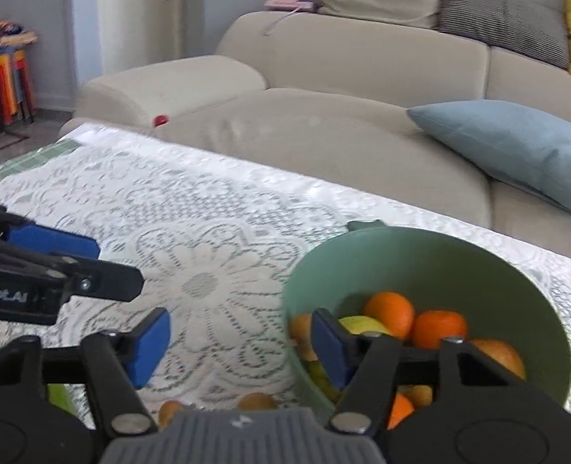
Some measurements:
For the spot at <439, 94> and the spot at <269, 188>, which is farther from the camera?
spot at <439, 94>
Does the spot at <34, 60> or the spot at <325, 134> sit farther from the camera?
spot at <34, 60>
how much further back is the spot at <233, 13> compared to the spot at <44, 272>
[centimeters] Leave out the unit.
132.9
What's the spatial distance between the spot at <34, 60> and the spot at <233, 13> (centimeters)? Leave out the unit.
173.2
